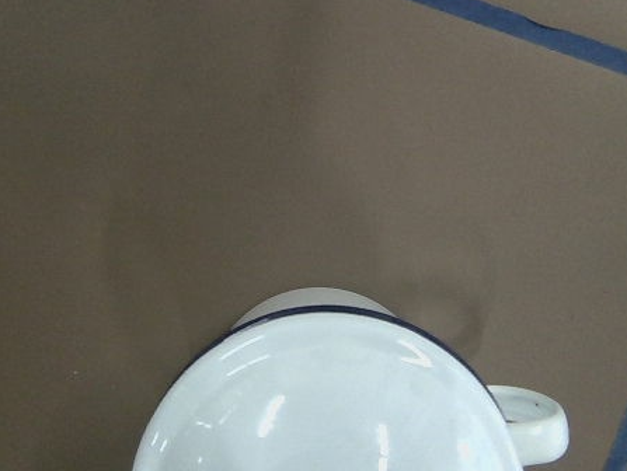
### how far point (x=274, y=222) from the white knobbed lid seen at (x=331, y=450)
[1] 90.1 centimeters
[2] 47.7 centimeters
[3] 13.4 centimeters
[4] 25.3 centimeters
[3]

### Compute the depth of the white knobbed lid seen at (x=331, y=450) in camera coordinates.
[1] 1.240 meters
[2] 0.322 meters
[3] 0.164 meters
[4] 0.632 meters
[3]

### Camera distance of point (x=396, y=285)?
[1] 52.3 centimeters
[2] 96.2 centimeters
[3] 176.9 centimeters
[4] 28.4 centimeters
[4]

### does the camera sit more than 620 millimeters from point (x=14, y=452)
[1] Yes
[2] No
[2]

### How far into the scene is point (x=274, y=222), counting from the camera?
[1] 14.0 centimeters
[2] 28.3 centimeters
[2]

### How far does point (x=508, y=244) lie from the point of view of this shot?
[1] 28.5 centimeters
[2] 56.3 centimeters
[1]

